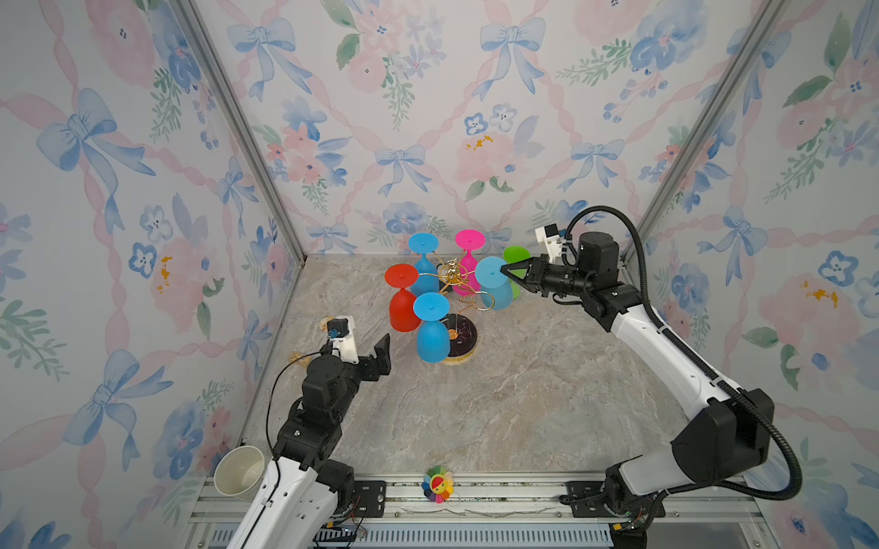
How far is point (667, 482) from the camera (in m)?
0.550
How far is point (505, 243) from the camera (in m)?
1.234
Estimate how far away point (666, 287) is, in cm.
106.9
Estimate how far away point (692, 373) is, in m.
0.467
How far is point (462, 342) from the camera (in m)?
0.993
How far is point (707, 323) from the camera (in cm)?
90.0
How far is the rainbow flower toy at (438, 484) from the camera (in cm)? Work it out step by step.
Edge pixels: (425, 472), (450, 497)
Real size ≈ 7.5 cm
Apparent size = √((450 − 425)² + (497 − 472)²) = 35 px
Focal length ≈ 340 px
Distance from the camera = focal length × real size ÷ apparent size = 340 × 7.5 ÷ 35 = 72.9 cm
